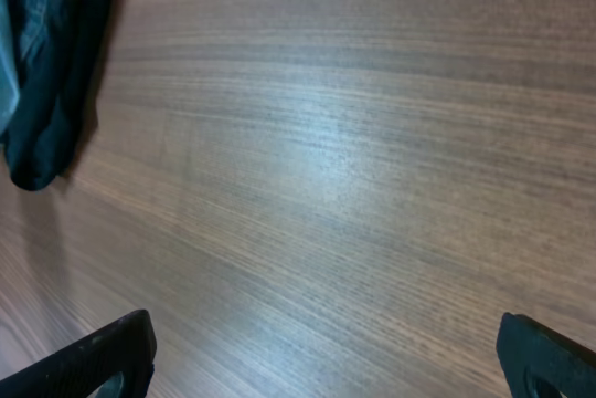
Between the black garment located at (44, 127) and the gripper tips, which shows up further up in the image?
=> the black garment located at (44, 127)
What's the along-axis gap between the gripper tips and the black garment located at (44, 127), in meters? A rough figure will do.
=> 0.29 meters
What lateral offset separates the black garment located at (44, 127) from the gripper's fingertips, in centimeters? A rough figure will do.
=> left 30 centimeters
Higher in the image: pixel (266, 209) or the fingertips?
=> pixel (266, 209)
